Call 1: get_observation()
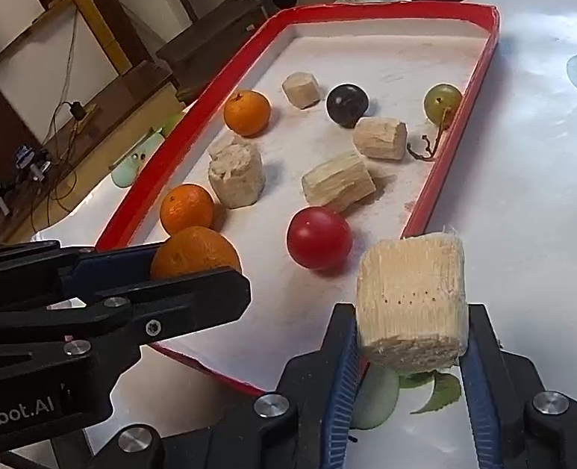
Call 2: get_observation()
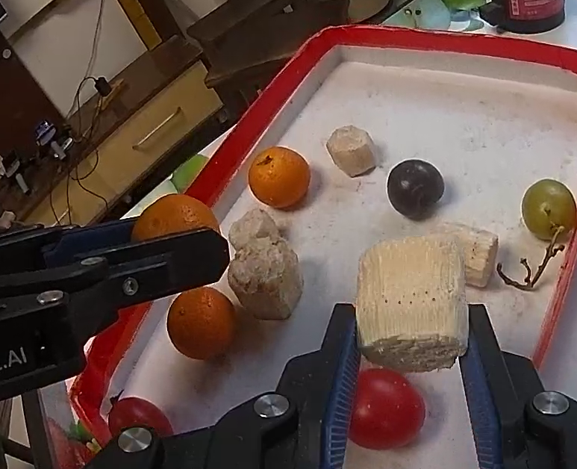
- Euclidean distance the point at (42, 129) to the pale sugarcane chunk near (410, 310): 187 cm
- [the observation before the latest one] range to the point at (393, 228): 24 cm
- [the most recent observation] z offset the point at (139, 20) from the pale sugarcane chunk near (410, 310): 168 cm
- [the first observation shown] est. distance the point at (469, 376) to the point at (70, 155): 187 cm
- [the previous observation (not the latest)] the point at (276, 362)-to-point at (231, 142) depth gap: 8 cm
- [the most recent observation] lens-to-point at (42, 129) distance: 162 cm
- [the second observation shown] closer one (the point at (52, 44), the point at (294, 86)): the point at (294, 86)
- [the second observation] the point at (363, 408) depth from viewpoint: 16 cm
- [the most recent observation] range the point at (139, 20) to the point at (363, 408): 203 cm
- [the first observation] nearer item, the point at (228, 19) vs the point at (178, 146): the point at (178, 146)
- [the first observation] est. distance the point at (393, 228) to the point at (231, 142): 13 cm
